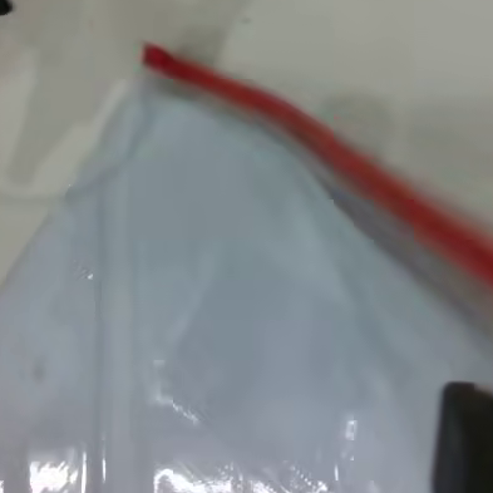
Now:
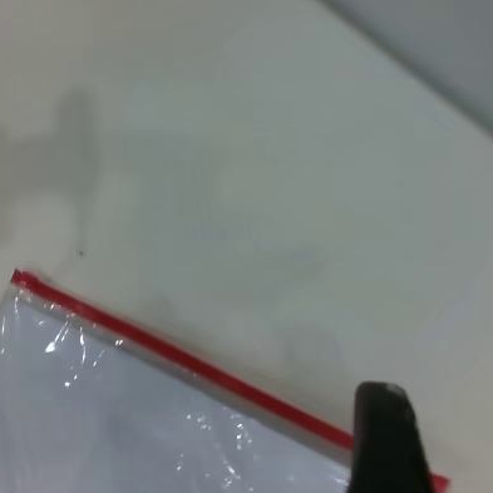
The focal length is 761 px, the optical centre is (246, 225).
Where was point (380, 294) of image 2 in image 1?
out of view
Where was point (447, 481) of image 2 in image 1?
out of view
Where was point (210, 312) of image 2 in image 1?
[438, 96]
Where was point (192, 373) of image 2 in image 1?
[395, 193]
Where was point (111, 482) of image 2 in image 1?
[247, 352]
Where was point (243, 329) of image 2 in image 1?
out of view
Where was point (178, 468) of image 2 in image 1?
[353, 345]
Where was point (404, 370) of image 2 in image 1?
out of view
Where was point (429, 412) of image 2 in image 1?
out of view
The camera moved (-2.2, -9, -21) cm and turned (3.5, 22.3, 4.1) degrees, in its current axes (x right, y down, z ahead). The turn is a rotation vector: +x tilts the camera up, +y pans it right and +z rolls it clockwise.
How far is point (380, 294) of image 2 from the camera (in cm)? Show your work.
Same point in image 1: out of view, so can't triangulate
Depth ≈ 49.1 cm
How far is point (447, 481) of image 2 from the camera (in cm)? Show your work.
Same point in image 1: out of view, so can't triangulate
Depth ≈ 44.3 cm
